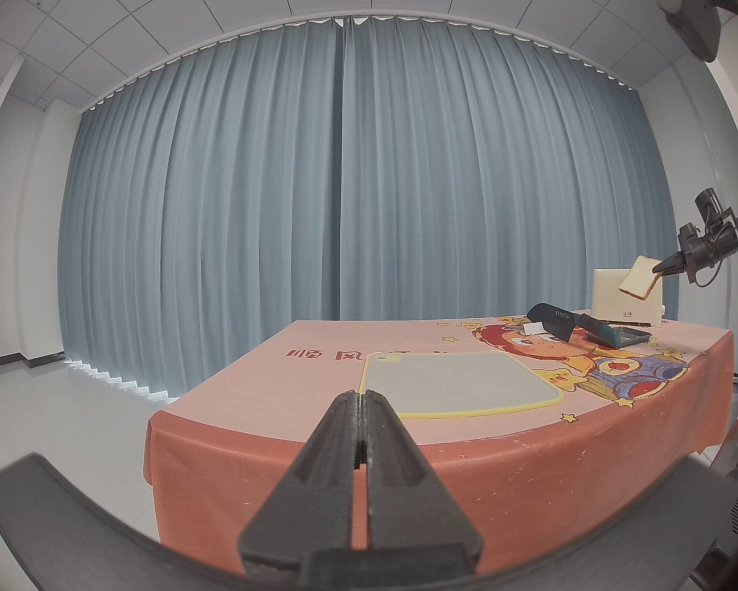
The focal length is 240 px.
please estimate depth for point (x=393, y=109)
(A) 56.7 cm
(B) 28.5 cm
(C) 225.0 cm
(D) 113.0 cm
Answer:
D
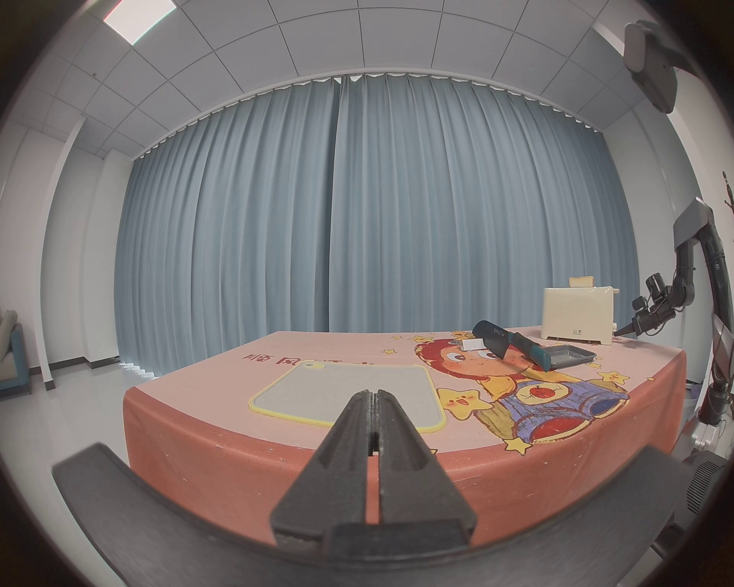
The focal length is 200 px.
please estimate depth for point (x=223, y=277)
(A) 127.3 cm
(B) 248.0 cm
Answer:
A
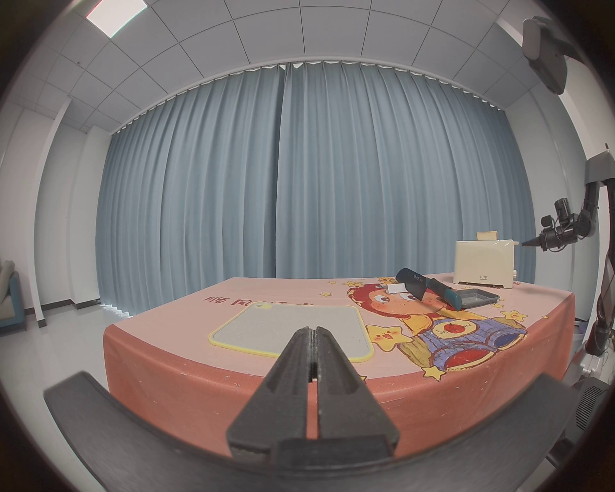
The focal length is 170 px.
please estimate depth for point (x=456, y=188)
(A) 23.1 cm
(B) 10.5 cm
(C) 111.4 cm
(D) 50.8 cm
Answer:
C
